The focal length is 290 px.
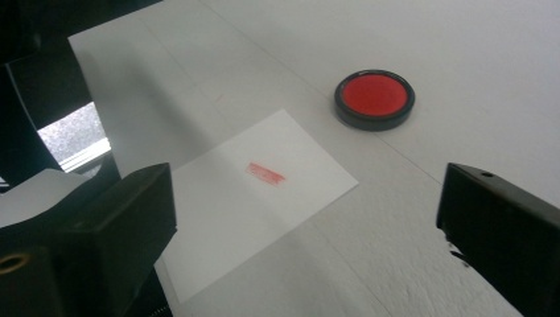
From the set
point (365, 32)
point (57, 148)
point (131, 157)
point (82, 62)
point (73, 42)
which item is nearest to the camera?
point (131, 157)

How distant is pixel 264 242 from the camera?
200mm

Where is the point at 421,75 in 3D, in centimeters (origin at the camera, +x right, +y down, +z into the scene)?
(13.9, -8.0, 27.8)

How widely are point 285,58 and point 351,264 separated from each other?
233 mm

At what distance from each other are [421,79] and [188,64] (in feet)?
0.854

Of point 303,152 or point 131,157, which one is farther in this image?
point 131,157

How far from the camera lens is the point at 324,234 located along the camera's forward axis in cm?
19.8

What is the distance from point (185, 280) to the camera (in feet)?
0.631

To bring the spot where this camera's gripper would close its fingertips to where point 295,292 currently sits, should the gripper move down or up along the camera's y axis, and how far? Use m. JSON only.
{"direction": "down", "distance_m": 0.077}

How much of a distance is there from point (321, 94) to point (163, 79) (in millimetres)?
186

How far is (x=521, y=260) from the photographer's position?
0.065 meters

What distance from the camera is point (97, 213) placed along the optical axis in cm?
6.3

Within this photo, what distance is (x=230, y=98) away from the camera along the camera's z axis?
29.8 cm

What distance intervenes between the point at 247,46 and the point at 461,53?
0.234 meters

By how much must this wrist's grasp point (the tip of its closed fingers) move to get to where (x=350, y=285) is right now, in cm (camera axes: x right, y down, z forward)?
(3.5, 7.2, 6.4)

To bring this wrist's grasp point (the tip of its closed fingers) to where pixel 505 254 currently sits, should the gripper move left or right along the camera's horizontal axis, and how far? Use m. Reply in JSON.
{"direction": "right", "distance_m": 0.046}

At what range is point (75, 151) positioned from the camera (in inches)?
46.74

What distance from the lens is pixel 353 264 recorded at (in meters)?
0.184

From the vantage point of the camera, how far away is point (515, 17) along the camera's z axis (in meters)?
0.314

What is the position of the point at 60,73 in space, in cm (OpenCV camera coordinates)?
(-78.9, -30.4, 102.4)

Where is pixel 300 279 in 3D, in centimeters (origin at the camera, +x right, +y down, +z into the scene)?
(1.3, 7.7, 18.3)

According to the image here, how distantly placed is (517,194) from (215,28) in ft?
1.297

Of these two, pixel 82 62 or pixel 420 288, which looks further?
pixel 82 62

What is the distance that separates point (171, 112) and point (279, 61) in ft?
0.431

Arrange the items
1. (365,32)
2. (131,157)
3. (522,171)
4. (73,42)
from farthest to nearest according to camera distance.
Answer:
(73,42) → (365,32) → (131,157) → (522,171)

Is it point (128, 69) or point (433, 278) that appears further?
point (128, 69)

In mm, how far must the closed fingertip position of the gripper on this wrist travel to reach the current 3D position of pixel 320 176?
116
